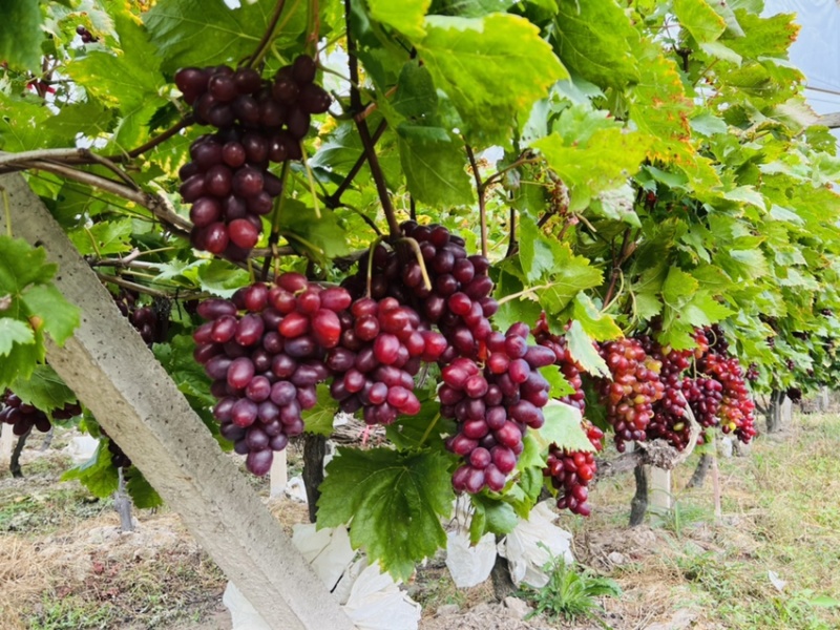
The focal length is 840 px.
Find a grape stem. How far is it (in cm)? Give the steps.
Position in the image: (275, 222)
Edges: (264, 281), (287, 160)
Span in pixels = sqrt((287 - 264)^2 + (281 - 160)^2) = 123 px
Actual span: about 11.9 cm
Depth = focal length * actual span / span in pixels = 840 * 11.9 / 123 = 81.3 cm
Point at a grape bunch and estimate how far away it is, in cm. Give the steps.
Position in the image: (243, 147)
Edges: (209, 250), (297, 57)
Span in pixels = sqrt((297 - 209)^2 + (250 - 57)^2) = 212 px
Actual span: about 18.0 cm
Depth = focal length * actual span / span in pixels = 840 * 18.0 / 212 = 71.3 cm
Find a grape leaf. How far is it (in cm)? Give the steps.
Position in the image: (481, 68)
Edges: (425, 25), (533, 101)
Span in pixels = sqrt((533 - 425)^2 + (101 - 25)^2) = 132 px
Actual span: about 10.2 cm
Depth = focal length * actual span / span in pixels = 840 * 10.2 / 132 = 64.9 cm
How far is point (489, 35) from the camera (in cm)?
61.9
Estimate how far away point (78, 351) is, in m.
0.93
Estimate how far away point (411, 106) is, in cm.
81.3
